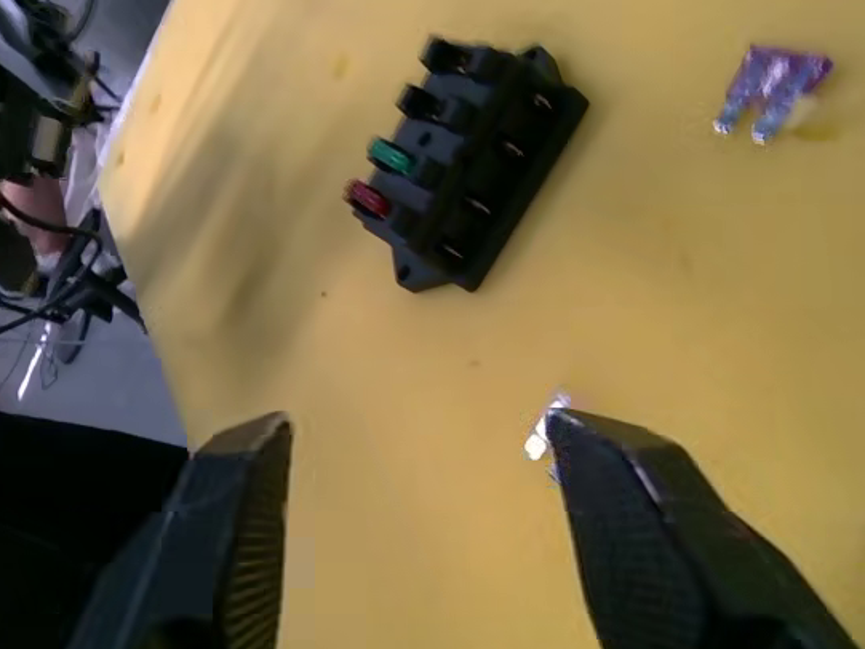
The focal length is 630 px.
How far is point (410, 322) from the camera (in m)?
0.220
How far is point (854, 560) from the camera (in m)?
0.111
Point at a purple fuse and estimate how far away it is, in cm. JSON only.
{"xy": [776, 75], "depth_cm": 14.2}
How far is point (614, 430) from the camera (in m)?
0.084
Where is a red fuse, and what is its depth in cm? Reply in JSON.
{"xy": [360, 195], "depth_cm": 19.7}
